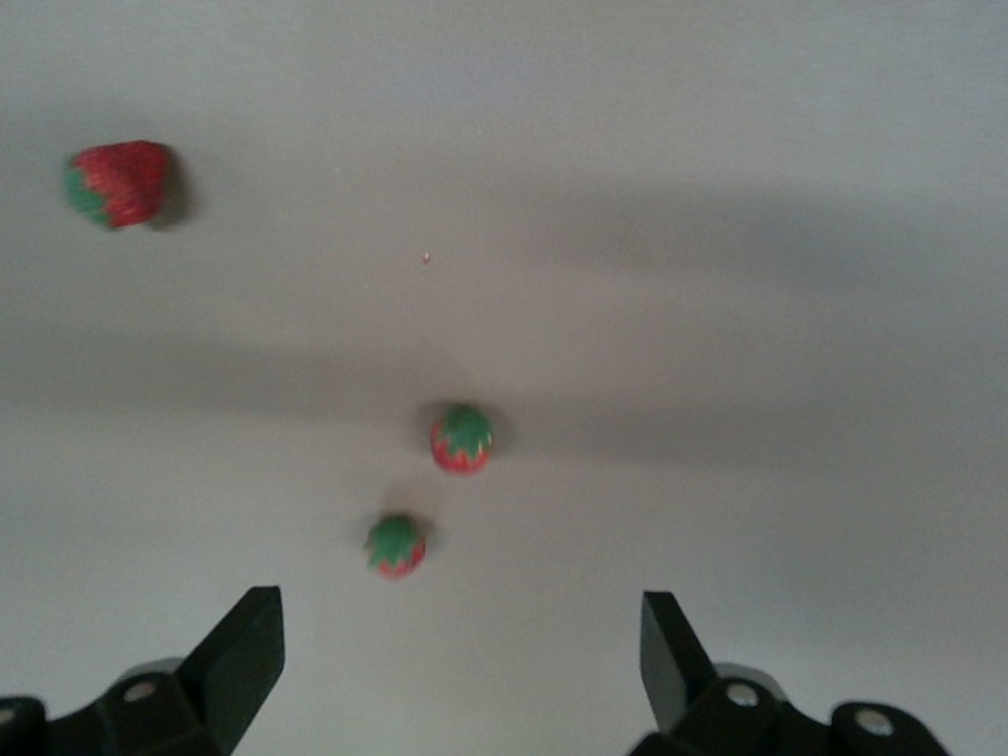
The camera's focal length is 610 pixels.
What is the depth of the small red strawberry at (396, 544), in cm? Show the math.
Actual span ~ 3.2 cm
Edges: (396, 515), (396, 578)
Span in pixels = 578 - 515 = 63 px
Distance = focal length * actual span / span in pixels = 610 * 3.2 / 63 = 31.0 cm
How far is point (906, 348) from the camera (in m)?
0.293
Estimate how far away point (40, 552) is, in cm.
34.2
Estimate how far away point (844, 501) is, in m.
0.333
